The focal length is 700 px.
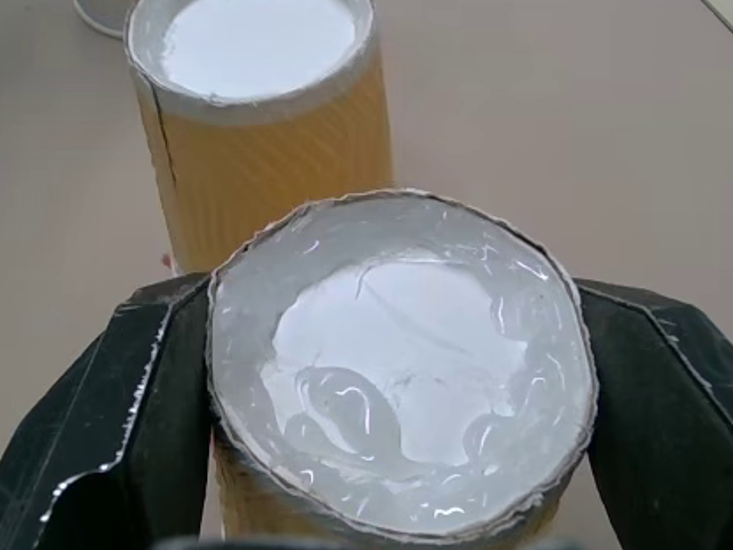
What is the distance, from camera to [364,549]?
0.246 ft

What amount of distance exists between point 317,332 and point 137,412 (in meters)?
0.032

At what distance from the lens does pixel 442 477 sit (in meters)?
0.079

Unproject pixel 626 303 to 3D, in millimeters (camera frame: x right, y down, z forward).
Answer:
(32, 3, 85)

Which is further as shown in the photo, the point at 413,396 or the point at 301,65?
the point at 301,65

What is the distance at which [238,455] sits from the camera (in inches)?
3.16

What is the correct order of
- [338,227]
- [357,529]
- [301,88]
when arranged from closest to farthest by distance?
1. [357,529]
2. [338,227]
3. [301,88]

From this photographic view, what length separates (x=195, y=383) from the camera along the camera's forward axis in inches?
3.31

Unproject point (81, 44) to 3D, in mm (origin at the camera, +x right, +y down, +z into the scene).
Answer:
(-122, -99, 287)

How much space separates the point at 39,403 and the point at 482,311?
0.181 feet

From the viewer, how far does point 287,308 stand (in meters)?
0.093

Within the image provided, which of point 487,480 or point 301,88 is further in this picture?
point 301,88

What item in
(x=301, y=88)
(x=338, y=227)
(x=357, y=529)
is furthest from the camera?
(x=301, y=88)

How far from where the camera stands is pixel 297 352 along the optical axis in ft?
0.292

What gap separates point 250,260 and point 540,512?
49 mm

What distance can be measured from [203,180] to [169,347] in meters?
0.085

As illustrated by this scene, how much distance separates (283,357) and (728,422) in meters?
0.050

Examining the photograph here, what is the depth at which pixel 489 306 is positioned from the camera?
9.3 cm

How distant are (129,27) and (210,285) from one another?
0.275ft

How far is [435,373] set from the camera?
88 mm

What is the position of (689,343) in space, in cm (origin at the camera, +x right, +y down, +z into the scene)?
(3.4, 0.7, 7.2)

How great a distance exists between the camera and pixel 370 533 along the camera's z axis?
0.242 feet
